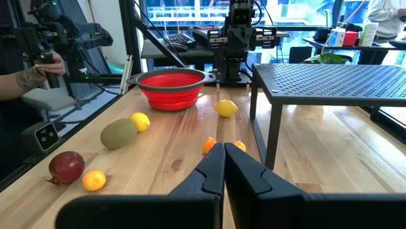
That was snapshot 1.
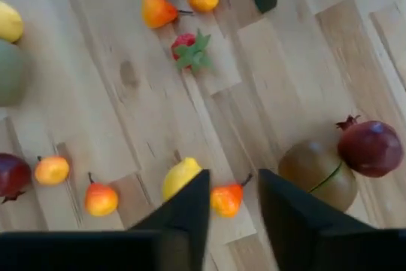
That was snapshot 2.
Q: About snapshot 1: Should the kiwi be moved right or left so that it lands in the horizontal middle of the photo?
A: Right.
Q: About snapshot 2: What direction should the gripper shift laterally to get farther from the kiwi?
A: Left.
